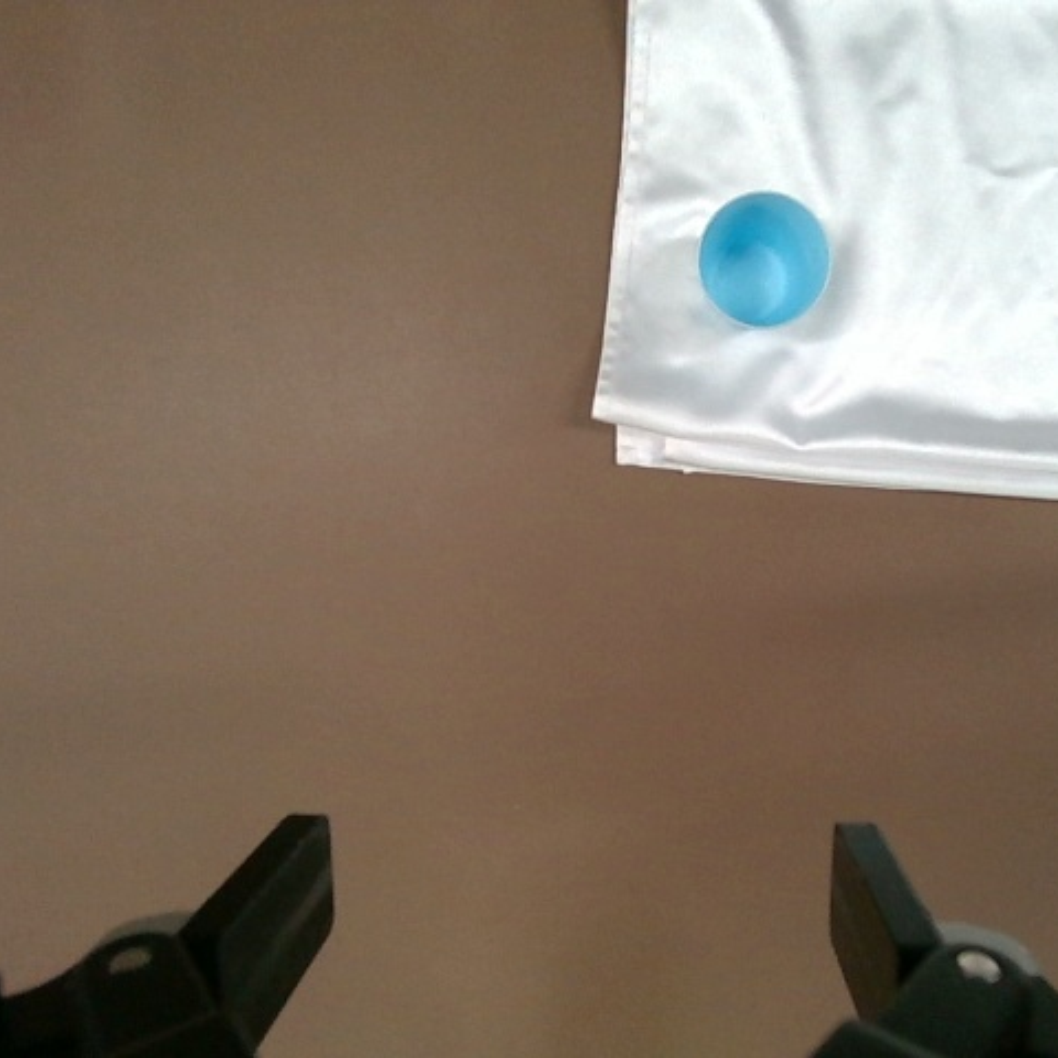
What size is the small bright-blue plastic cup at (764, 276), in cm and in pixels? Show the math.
Actual size ≈ 7.5 cm
Opposite edges: (764, 192), (764, 325)
Size in pixels = 325 − 192 = 133 px
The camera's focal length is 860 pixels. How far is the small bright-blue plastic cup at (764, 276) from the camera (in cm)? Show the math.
Depth = focal length × actual size / size in pixels = 860 × 7.5 / 133 = 48.5 cm
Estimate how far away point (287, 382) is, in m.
0.580
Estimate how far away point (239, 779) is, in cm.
61.9
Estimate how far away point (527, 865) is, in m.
0.624
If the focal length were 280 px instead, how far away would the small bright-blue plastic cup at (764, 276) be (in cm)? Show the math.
Depth = focal length × actual size / size in pixels = 280 × 7.5 / 133 = 15.8 cm
